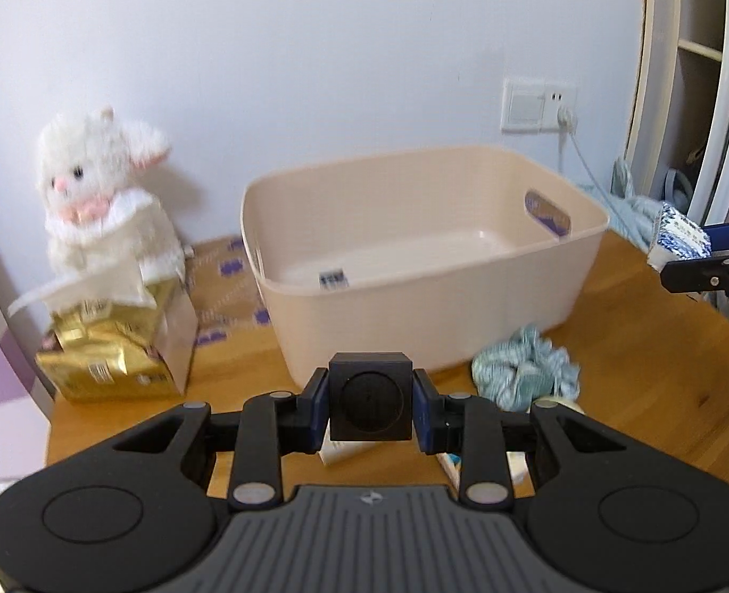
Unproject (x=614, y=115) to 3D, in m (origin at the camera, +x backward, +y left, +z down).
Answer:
(-0.641, -0.518, -0.370)

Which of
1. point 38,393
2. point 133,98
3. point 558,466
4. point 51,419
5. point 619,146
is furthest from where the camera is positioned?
point 619,146

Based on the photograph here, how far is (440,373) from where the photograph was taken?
0.32 m

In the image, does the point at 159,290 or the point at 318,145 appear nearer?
the point at 159,290

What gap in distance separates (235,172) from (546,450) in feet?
1.59

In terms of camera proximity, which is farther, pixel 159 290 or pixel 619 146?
pixel 619 146

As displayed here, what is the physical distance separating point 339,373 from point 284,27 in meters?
0.43

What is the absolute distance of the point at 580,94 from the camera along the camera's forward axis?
583 mm

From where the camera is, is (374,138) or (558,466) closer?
(558,466)

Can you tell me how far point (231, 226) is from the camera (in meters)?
0.51

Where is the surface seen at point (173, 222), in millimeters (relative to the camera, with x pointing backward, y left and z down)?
(-477, 253, -95)

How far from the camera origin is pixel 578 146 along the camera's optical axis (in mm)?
654

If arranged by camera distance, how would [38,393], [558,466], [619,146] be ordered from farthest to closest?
[619,146]
[38,393]
[558,466]

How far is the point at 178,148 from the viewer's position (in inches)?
16.66

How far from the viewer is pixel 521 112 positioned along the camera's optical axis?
1.845 feet

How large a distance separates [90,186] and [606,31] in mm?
839

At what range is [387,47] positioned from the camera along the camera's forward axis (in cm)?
43.9

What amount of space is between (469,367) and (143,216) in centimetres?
33.4

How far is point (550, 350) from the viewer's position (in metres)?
0.31

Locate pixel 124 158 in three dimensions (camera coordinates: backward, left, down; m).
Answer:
(-0.328, 0.241, -0.135)

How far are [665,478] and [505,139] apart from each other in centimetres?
63.4

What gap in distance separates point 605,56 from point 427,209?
20.85 inches

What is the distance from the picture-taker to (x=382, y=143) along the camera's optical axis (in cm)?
52.2
